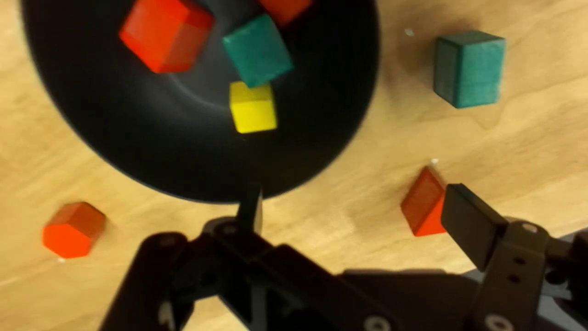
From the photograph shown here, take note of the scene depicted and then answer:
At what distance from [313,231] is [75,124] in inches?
8.11

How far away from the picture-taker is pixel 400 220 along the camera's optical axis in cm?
31.4

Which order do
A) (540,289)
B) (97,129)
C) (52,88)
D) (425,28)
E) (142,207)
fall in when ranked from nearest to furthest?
(540,289), (52,88), (97,129), (425,28), (142,207)

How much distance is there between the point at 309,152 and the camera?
21.4cm

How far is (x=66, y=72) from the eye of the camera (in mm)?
188

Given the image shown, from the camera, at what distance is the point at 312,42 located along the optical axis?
21.2 centimetres

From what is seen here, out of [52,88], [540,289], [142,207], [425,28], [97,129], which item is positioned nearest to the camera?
[540,289]

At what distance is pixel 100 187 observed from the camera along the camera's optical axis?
28.0cm

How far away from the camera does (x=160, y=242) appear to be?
10.4 centimetres

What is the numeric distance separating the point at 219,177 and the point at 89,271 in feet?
0.66

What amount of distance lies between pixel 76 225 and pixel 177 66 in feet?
0.52

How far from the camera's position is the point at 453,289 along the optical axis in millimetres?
89

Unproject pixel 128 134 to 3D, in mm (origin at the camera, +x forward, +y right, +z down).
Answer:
(219, -108, -22)

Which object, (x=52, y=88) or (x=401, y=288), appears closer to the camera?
(x=401, y=288)

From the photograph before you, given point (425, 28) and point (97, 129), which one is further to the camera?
point (425, 28)

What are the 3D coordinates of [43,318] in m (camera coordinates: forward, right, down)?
(0.355, -0.264, 0.158)

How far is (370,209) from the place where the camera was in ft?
1.00

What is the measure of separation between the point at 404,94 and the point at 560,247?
161 mm

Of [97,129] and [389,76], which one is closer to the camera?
[97,129]

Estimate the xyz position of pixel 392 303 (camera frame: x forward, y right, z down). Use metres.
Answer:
(0.083, 0.024, 0.033)

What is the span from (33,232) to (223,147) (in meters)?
0.20

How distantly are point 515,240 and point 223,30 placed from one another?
19.9cm

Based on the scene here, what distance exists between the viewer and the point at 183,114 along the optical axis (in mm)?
244
